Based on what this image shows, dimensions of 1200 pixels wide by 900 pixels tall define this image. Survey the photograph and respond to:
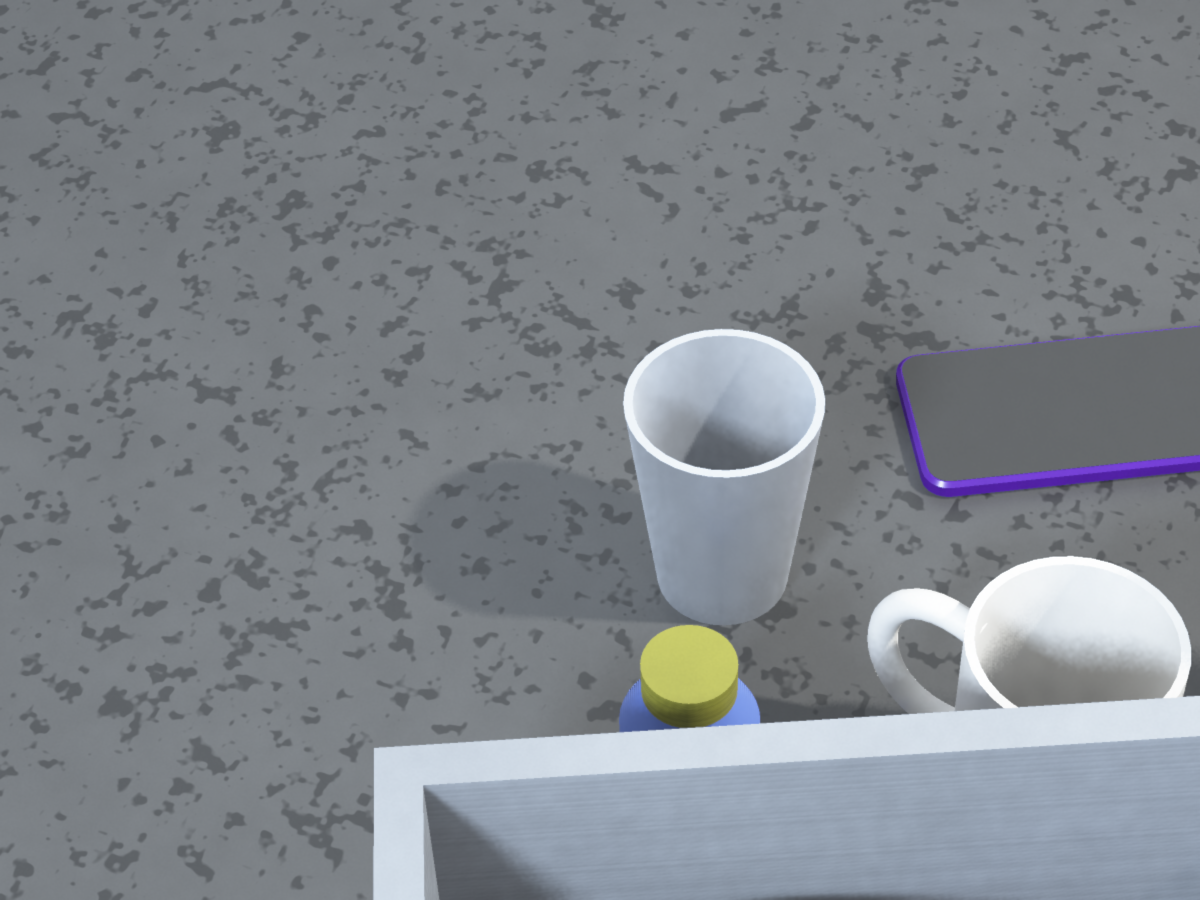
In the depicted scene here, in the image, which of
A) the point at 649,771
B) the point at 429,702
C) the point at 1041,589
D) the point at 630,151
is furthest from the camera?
the point at 630,151

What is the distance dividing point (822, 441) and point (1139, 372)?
0.408 feet

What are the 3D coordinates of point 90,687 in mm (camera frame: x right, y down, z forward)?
(-179, 84, 902)

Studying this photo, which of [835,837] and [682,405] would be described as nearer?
[835,837]

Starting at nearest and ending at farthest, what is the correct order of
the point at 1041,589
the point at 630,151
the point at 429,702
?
the point at 1041,589 → the point at 429,702 → the point at 630,151

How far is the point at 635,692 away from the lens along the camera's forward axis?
0.801 m

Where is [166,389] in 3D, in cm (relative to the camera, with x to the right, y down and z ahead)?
(-16.9, -2.4, 99.7)

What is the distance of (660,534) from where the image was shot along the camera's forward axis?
0.883 metres

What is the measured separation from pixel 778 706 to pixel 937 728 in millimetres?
158

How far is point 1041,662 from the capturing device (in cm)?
84.6

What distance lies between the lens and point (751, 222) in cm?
105.0

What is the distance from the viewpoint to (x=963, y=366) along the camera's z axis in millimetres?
981

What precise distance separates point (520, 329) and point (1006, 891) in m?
0.330

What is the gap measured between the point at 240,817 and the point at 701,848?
0.605 feet

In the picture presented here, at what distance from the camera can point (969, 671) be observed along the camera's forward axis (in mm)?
785

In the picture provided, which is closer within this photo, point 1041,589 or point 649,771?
point 649,771

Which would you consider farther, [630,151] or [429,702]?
[630,151]

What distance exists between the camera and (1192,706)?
2.417ft

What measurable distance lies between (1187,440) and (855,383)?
0.416ft

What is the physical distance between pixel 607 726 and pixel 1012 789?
0.182 meters

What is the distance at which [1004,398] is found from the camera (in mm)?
970

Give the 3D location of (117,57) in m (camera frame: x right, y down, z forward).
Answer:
(-0.213, -0.173, 1.132)

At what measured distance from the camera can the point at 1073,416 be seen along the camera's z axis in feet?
3.158
